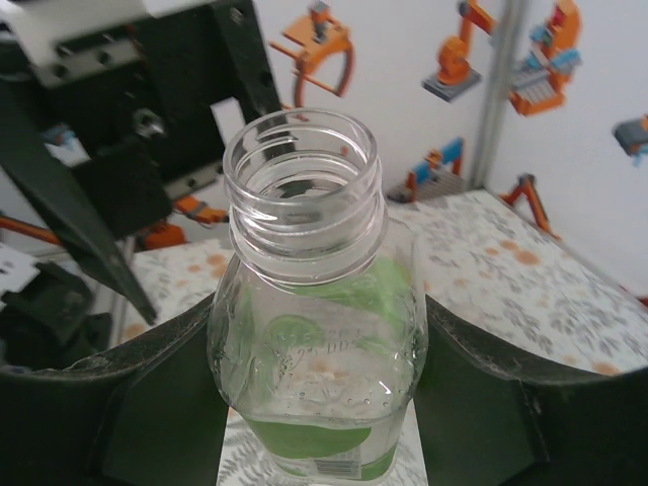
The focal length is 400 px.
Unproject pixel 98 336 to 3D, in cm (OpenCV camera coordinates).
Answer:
(-30.0, 12.6, 52.1)

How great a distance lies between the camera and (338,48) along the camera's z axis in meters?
0.669

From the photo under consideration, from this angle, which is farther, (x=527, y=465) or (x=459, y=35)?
(x=459, y=35)

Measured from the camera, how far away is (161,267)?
0.663 meters

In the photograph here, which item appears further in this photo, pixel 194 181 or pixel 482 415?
pixel 194 181

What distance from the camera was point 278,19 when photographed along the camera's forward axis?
2.036 ft

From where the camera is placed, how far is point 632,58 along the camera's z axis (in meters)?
0.549

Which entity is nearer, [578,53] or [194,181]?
[194,181]

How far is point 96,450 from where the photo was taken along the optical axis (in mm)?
59

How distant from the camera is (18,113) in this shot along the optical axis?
0.538 feet

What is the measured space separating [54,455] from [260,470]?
0.397m

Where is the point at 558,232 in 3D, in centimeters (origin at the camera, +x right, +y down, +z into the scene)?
(42.8, -1.7, 72.8)

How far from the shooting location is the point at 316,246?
80mm

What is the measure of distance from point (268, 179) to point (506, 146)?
2.746 feet

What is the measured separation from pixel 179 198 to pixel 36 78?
0.091 m

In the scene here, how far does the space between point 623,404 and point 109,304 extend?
0.649m

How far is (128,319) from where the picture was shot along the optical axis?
0.569m

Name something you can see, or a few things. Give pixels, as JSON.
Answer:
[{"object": "clear bottle", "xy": [319, 344]}]
